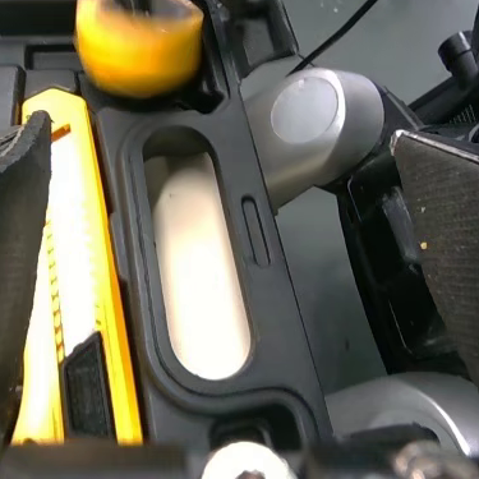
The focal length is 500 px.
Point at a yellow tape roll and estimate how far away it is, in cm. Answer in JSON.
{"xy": [136, 56], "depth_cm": 18.7}
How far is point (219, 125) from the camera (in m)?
0.20
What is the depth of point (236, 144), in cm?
20.0
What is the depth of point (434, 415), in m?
0.27
